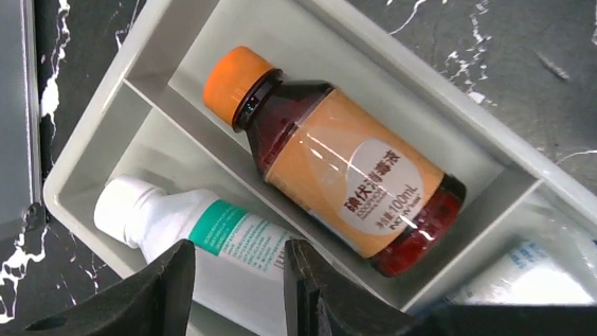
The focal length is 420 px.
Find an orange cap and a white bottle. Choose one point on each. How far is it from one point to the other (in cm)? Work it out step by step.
Orange cap: pixel (235, 73), depth ≈ 15.1 cm
White bottle: pixel (240, 247), depth ≈ 15.8 cm
Gap in the image plane ≈ 6.4 cm
Depth gap = 15.8 - 15.1 = 0.7 cm
Total distance = √(gap in the image plane² + depth gap²) = √(6.4² + 0.7²) = 6.4 cm
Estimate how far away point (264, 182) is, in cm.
17.1
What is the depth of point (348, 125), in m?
0.14
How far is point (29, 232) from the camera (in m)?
0.24
